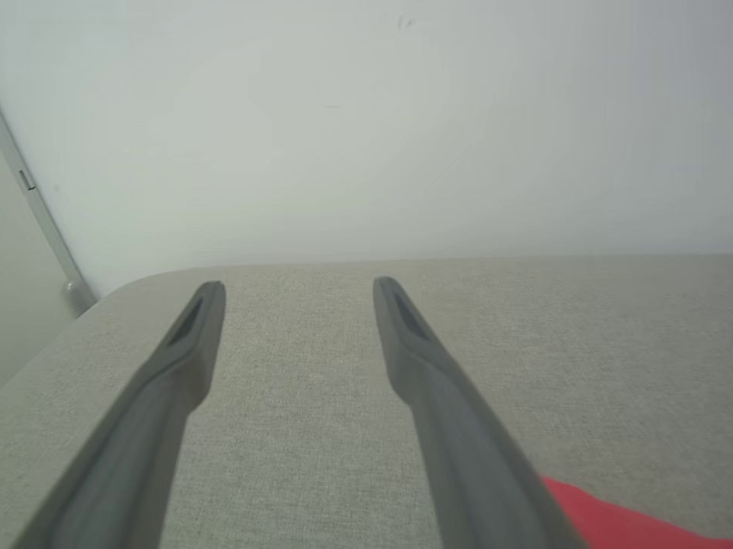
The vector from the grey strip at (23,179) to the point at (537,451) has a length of 83.1 cm.
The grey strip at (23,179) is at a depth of 57.3 cm.
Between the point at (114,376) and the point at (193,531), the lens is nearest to the point at (193,531).
